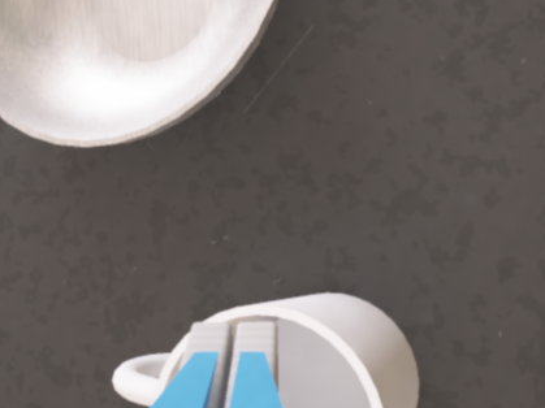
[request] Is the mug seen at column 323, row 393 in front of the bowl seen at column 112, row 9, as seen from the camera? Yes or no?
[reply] yes
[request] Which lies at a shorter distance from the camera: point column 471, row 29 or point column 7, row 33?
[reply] point column 471, row 29
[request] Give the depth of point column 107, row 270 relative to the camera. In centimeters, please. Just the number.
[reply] 31.6
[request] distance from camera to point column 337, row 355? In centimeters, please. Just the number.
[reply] 26.5
